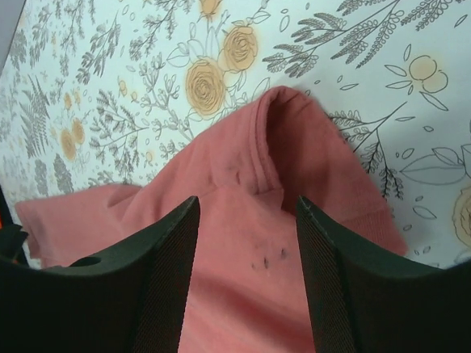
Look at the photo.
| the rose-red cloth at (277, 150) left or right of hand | right |
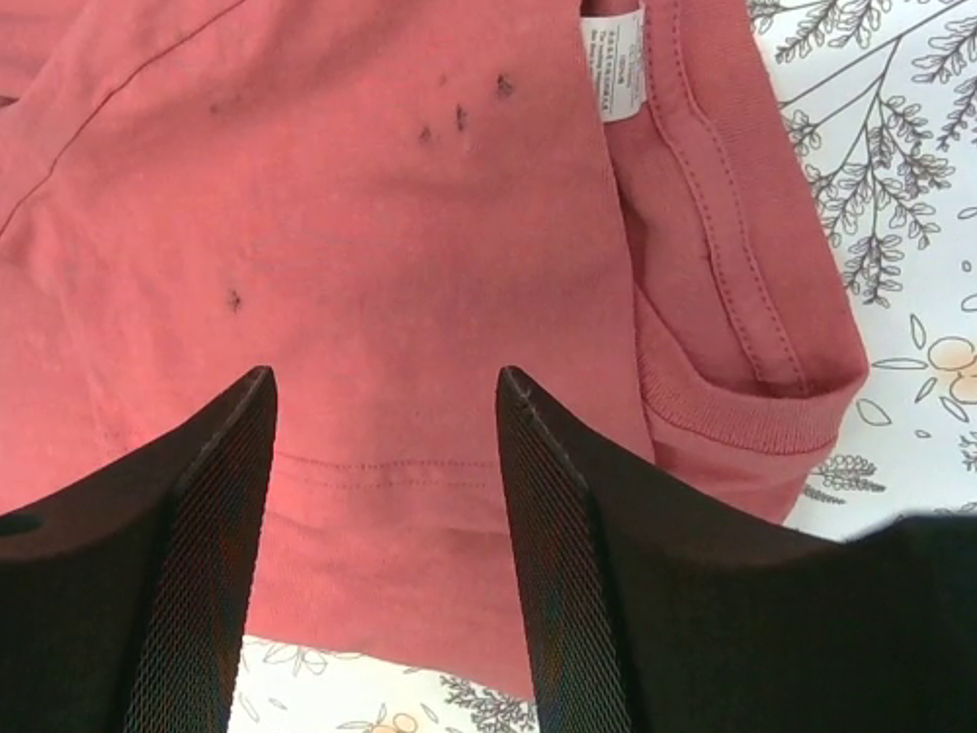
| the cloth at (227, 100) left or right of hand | left |
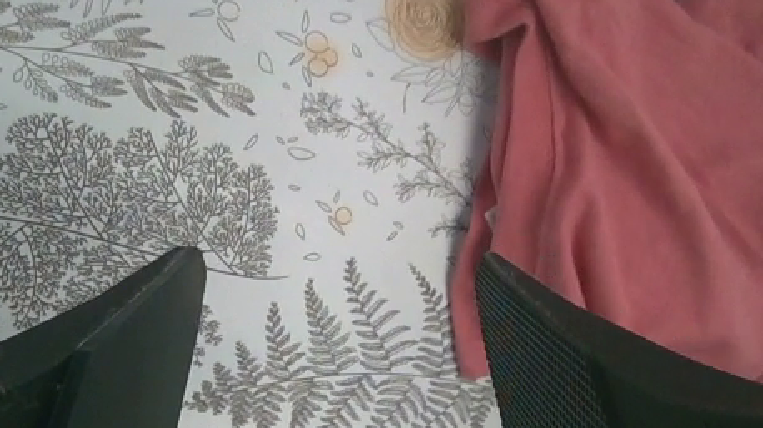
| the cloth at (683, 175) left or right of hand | right |
